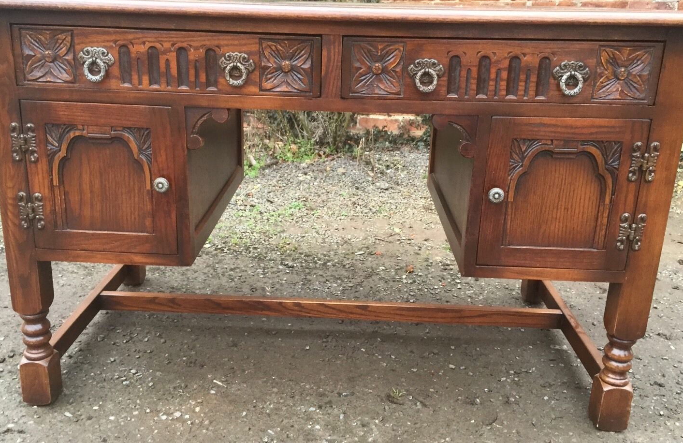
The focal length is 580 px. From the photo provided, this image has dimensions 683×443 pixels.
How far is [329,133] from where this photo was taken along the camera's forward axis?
14.5 ft

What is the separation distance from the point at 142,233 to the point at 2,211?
40 centimetres

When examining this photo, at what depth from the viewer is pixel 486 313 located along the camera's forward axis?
2.11 meters

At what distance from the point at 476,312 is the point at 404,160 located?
7.69 ft

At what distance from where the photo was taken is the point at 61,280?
8.79 feet

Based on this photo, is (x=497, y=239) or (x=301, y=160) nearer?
(x=497, y=239)

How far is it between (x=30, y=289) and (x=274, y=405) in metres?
0.83

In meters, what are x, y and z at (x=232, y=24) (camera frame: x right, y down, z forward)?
(-0.28, -0.51, 1.50)

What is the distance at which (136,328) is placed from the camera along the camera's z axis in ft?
7.55

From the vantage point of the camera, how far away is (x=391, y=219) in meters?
3.54

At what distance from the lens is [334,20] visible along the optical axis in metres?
1.47

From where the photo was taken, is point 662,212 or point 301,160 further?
point 301,160

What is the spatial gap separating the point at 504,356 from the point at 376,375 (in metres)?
0.52

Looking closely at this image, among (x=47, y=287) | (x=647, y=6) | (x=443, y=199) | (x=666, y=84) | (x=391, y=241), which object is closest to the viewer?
(x=666, y=84)

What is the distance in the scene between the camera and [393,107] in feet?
5.19

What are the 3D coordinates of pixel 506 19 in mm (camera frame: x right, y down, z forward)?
(411, -502, 1442)

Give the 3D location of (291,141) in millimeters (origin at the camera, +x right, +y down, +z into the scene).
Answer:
(-389, -620, 4504)

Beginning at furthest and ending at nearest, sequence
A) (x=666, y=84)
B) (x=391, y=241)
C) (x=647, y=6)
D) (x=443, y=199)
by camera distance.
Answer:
(x=647, y=6)
(x=391, y=241)
(x=443, y=199)
(x=666, y=84)

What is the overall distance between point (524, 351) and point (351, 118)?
2669 millimetres

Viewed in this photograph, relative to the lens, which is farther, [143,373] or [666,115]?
[143,373]

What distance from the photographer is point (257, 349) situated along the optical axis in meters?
2.19

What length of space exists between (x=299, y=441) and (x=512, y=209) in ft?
3.03

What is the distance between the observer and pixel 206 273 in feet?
9.23
